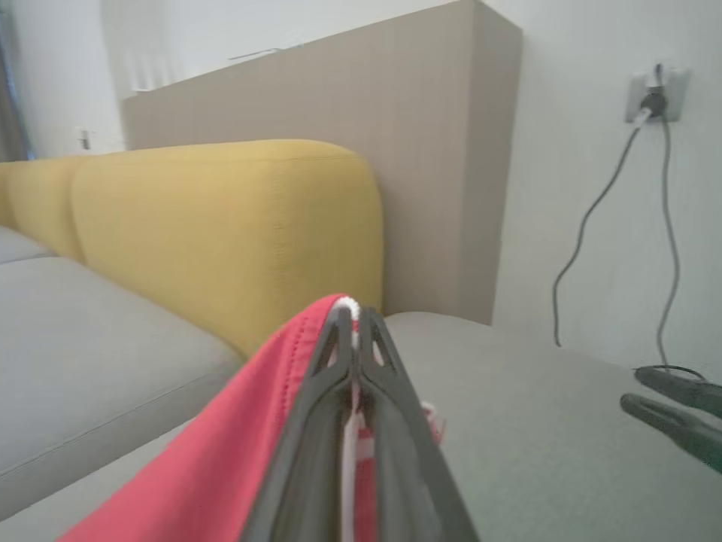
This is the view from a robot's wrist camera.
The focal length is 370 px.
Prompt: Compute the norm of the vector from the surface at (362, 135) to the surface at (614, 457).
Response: 67.1 centimetres.

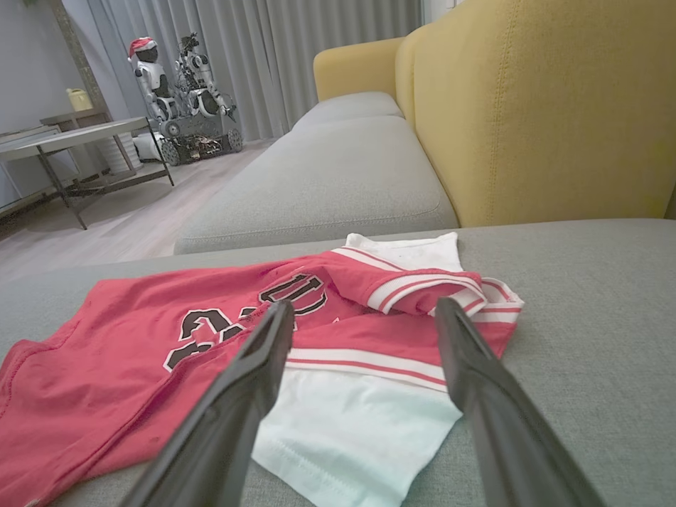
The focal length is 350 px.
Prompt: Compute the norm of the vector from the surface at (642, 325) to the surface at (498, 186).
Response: 33.1 centimetres.

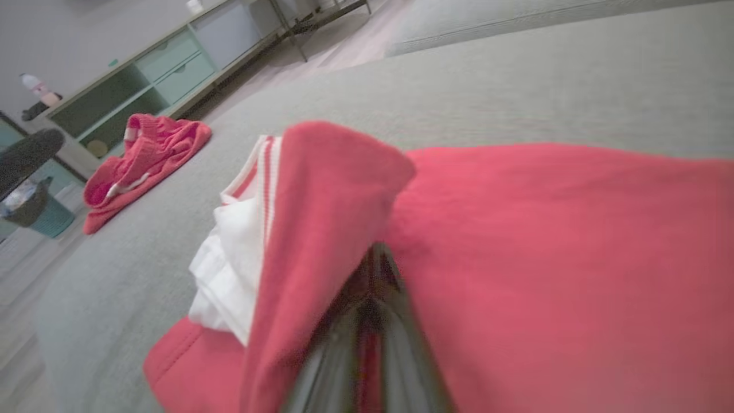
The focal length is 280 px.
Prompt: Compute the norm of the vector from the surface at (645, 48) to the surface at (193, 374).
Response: 30.8 centimetres.

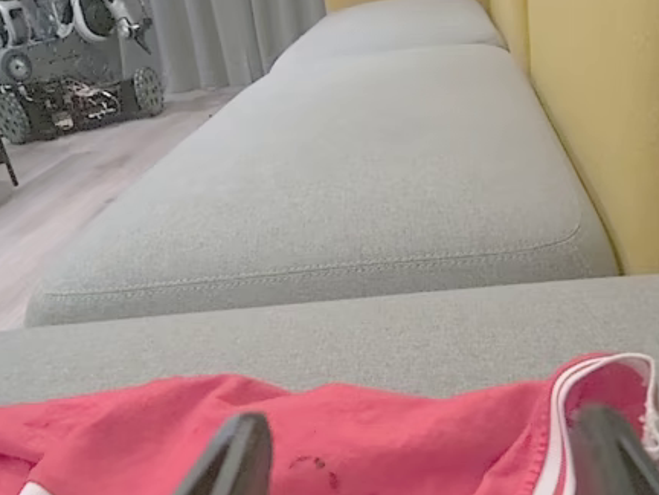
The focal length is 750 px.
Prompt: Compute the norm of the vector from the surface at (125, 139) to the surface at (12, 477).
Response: 289.2 centimetres.

